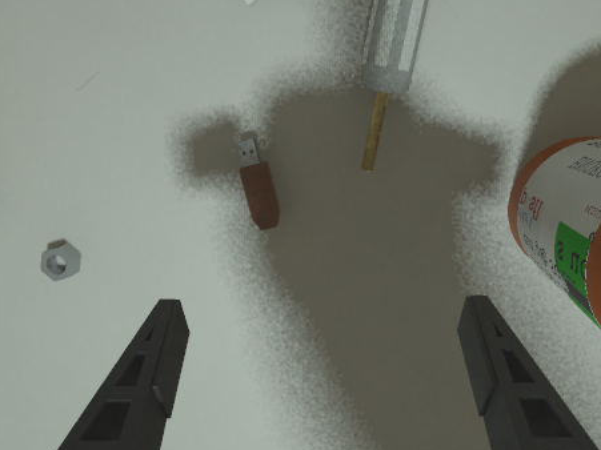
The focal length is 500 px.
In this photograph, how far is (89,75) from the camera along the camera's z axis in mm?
240

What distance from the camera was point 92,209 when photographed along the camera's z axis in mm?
257

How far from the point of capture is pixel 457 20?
21.3 centimetres

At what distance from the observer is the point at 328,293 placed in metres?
0.251

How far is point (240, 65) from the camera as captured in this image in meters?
0.230

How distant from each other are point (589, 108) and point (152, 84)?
19.8 centimetres

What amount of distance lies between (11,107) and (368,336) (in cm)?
20.9

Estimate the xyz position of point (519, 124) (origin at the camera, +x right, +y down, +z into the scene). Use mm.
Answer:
(97, -45, 220)

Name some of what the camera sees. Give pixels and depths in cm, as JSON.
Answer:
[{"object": "plug", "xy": [259, 185], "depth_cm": 23.0}, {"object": "screwdriver", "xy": [395, 37], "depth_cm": 19.8}, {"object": "nut", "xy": [55, 268], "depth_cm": 26.3}]

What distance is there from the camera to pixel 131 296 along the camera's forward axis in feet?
0.872

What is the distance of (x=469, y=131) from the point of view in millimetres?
223

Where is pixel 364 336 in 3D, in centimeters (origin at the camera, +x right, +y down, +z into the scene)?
(3.2, 5.5, 25.4)

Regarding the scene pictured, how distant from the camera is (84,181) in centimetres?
25.4
